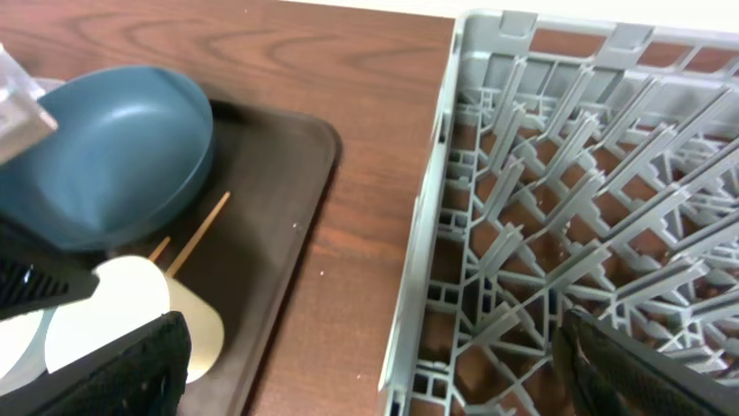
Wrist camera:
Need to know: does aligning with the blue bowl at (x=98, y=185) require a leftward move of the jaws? Yes
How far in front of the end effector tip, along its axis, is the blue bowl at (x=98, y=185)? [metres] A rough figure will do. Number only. 0.27
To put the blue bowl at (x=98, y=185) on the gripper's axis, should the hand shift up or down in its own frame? down
